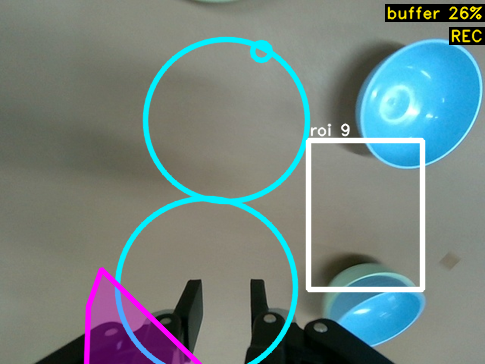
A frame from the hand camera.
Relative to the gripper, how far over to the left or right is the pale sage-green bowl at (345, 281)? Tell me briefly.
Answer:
About 0.147 m right, I think.
